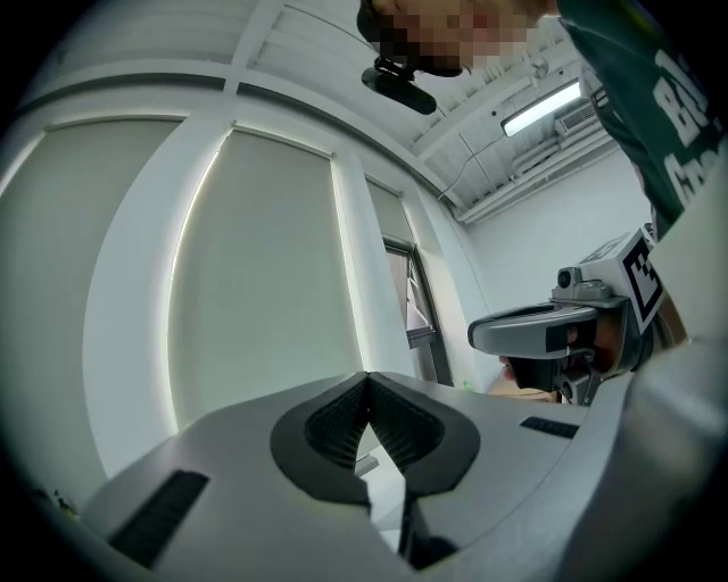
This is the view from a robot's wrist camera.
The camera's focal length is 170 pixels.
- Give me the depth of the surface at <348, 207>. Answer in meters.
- 0.919m
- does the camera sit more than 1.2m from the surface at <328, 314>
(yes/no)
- no
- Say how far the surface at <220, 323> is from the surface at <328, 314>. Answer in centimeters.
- 40.5cm
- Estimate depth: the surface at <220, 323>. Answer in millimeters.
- 456mm
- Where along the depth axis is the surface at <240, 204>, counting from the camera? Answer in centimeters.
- 61.5cm
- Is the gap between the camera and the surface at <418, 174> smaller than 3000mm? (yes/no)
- yes
